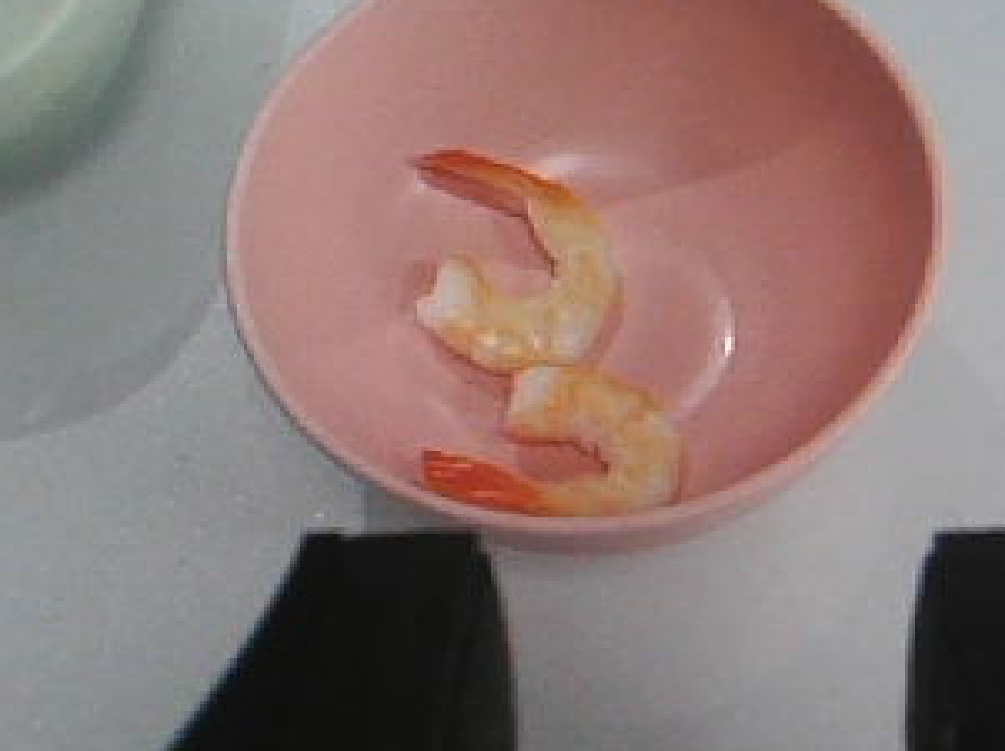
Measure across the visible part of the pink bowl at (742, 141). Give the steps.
Real size ≈ 13.3 cm
Edges: (267, 102), (903, 356)
Size in pixels = √((903 − 267)² + (356 − 102)²) = 685 px
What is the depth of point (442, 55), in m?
0.347
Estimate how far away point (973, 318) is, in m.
0.361
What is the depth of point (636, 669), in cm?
32.3
